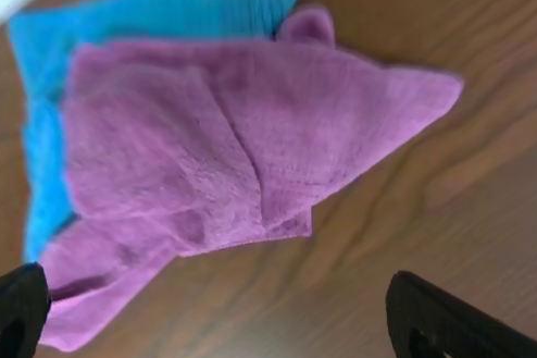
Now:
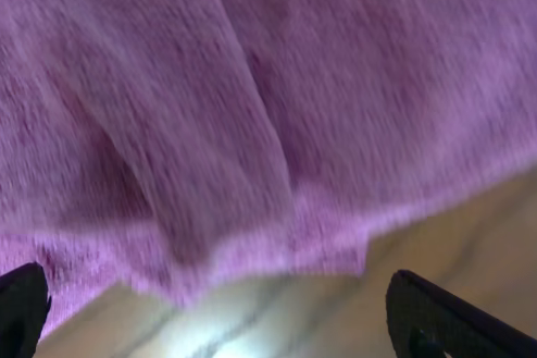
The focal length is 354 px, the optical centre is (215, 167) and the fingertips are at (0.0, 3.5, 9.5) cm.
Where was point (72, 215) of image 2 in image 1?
[154, 203]
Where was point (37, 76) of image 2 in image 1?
[136, 139]
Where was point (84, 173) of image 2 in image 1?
[159, 182]
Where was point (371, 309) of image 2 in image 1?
[325, 260]
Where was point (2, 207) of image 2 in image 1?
[120, 202]
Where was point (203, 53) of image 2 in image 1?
[209, 123]
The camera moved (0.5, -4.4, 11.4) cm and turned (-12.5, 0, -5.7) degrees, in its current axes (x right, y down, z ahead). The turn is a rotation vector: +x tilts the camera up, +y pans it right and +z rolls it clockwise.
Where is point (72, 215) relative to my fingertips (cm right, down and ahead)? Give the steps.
Same point in image 1: (154, 203)
Lens distortion: small
With the camera's turn undone = (154, 203) rotated by (12.5, 0, 5.7) degrees = (154, 119)
Disparity in y = 119 - 215 = -96 px
Pixels from centre = 119 - 167 = -48 px
Depth = (focal length * move down - pixels from centre * move ahead) / disparity = (354 * (-4.4) - (-48) * 11.4) / (-96) = (-1557.6 - (-547.2)) / (-96) = -1010.4 / (-96) = 10.5 cm
Right of the camera = (x - centre x) * depth / focal length = (72 - 215) * 10.5 / 354 = -4.2 cm
Down from the camera = (y - centre y) * depth / focal length = (215 - 167) * 10.5 / 354 = 1.4 cm
From the fingertips = (right, down, depth) - fingertips = (-4.2, 1.4, 10.5) - (0.0, 3.5, 9.5) = (-4.2, -2.1, 1.0) cm
Between the fingers? no
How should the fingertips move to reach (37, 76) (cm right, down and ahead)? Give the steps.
Same point in image 1: (136, 139)
Lens distortion: small
With the camera's turn undone = (136, 139) rotated by (12.5, 0, 5.7) degrees = (140, 50)
Disparity in x = 140 - 37 = 103 px
Pixels from centre = 140 - 215 = -75 px
Depth = (focal length * move right - pixels from centre * move ahead) / disparity = (354 * 0.5 - (-75) * 11.4) / 103 = (177 - (-855)) / 103 = 1032 / 103 = 10.0 cm
Right of the camera = (x - centre x) * depth / focal length = (37 - 215) * 10.0 / 354 = -5.0 cm
Down from the camera = (y - centre y) * depth / focal length = (76 - 167) * 10.0 / 354 = -2.6 cm
From the fingertips = (right, down, depth) - fingertips = (-5.0, -2.6, 10.0) - (0.0, 3.5, 9.5) = (-5.0, -6.1, 0.5) cm
Between the fingers? no
